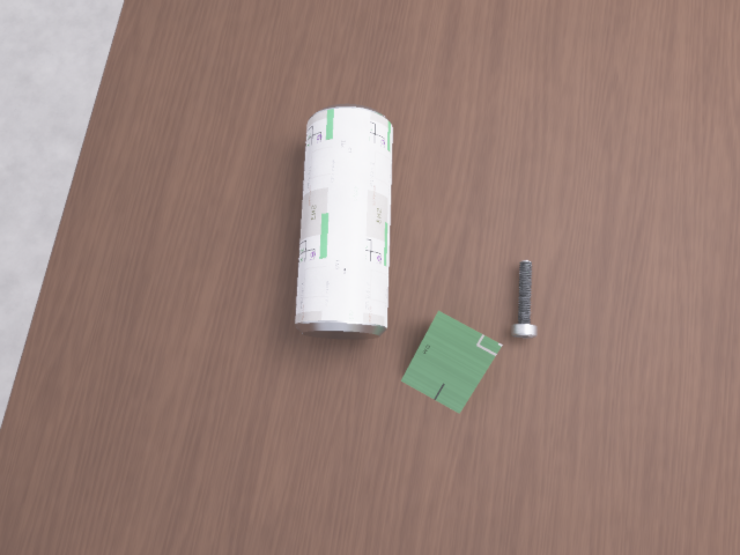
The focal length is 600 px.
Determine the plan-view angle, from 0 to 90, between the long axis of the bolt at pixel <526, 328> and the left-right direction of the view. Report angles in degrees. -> 85°
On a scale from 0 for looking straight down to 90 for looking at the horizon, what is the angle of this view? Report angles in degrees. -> 12°
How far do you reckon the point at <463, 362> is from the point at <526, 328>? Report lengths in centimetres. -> 4.4 cm
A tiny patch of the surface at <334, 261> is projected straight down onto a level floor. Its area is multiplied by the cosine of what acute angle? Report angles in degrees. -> 6°
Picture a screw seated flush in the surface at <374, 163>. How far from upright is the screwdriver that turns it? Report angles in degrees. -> 40°
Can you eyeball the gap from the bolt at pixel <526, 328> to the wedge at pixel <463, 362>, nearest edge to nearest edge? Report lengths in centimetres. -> 1.4 cm
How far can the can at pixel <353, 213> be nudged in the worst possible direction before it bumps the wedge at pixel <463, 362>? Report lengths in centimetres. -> 2.2 cm
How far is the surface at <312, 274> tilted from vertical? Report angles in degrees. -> 54°
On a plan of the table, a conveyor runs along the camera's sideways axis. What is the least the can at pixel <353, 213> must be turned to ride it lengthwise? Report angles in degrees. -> 88°
